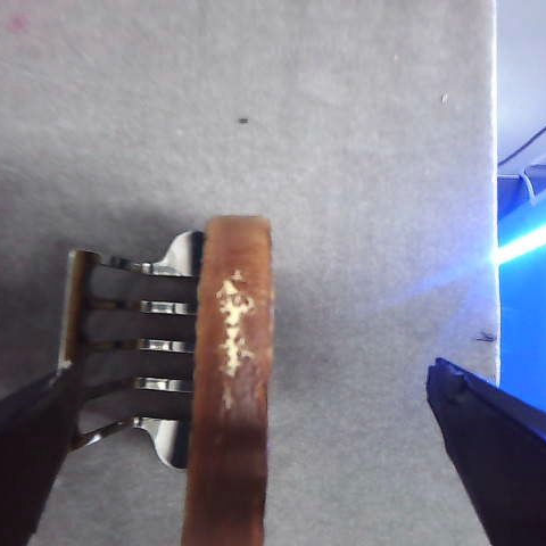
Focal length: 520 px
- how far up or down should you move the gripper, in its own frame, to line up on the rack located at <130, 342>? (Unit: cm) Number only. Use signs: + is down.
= 5.2
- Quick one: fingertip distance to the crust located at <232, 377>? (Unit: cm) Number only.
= 1.8
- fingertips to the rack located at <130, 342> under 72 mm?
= no
